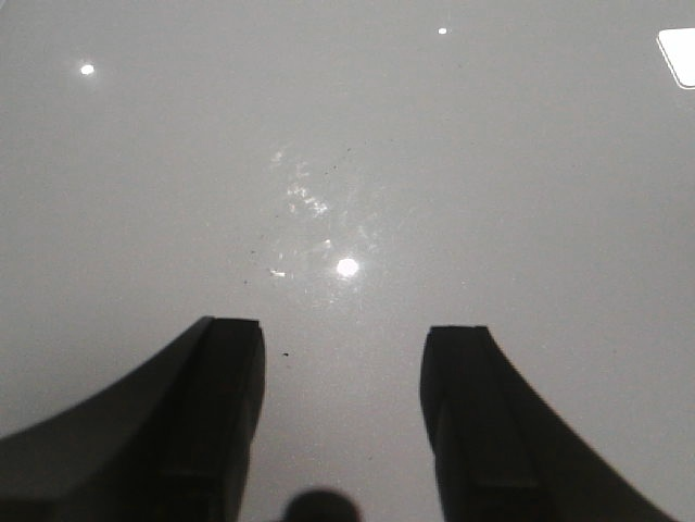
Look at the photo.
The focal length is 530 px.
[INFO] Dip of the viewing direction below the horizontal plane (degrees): 58°
